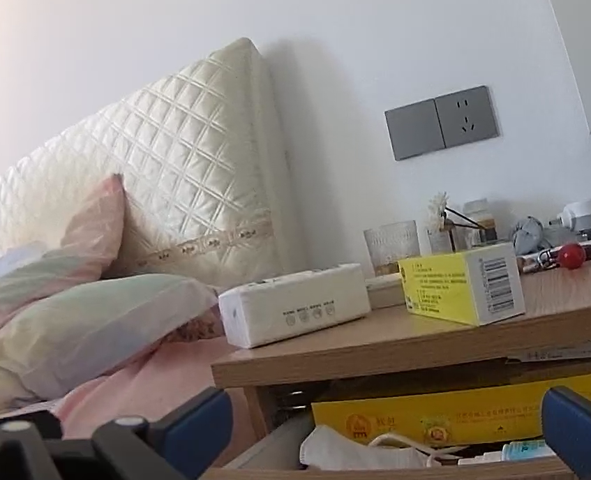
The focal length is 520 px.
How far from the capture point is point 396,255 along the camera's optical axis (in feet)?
2.424

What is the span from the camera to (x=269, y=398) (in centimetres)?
48.5

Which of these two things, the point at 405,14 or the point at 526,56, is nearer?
the point at 526,56

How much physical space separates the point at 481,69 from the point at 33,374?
0.770 metres

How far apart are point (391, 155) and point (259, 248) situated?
267mm

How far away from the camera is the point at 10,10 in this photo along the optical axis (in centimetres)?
135.0

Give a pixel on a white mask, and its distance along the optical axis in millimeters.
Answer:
[357,448], 404 millimeters

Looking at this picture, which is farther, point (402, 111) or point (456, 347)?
point (402, 111)

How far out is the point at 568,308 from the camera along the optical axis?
0.319 meters

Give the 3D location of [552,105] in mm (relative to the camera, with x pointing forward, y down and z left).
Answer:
(720, -218, -394)

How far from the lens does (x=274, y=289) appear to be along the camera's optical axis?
50.3 centimetres

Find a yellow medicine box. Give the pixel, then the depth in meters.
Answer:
(462, 284), 0.351 meters

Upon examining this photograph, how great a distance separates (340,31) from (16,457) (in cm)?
90.8

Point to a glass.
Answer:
(392, 249)

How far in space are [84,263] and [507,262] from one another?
679 mm

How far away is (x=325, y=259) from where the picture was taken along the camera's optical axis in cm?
91.1

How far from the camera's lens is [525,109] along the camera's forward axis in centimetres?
74.1

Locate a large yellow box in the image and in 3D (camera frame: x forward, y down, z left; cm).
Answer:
(469,413), at (39.6, 14.4, -14.1)

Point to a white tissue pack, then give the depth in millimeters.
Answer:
[294,306], 507 millimeters

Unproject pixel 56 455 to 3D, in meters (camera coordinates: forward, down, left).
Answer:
(0.083, 0.038, 0.046)

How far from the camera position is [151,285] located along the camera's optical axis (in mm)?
648

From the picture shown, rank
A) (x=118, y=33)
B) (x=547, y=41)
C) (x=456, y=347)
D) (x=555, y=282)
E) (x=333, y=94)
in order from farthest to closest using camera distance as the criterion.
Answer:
(x=118, y=33), (x=333, y=94), (x=547, y=41), (x=555, y=282), (x=456, y=347)
